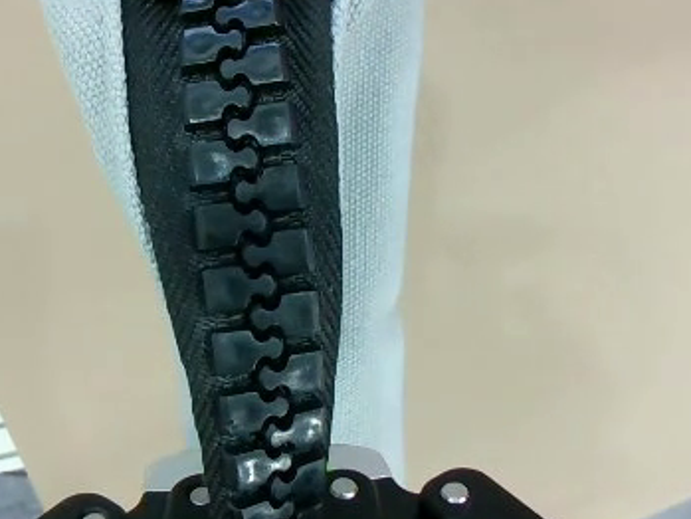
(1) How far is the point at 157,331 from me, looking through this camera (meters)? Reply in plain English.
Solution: The point at 157,331 sits 0.427 m from the camera.
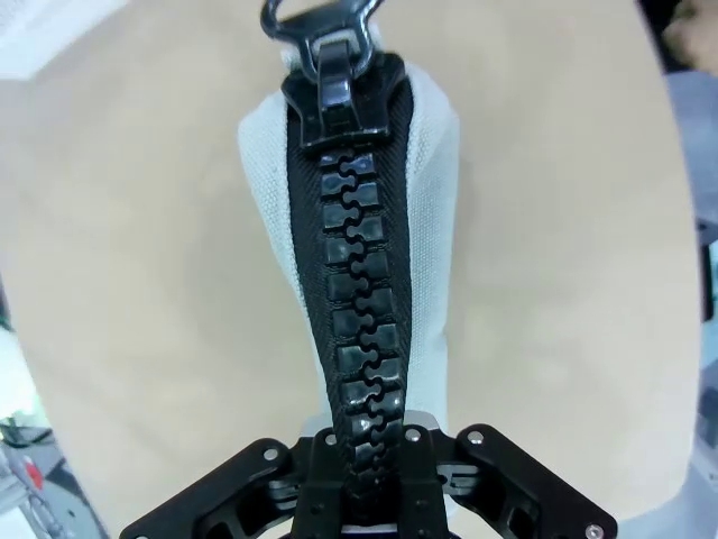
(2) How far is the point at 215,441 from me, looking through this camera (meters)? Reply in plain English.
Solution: The point at 215,441 sits 0.290 m from the camera.
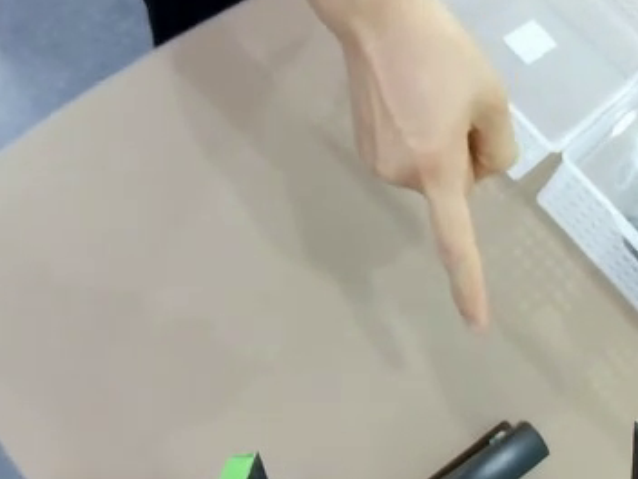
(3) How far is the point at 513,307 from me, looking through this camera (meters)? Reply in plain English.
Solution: The point at 513,307 sits 0.485 m from the camera.
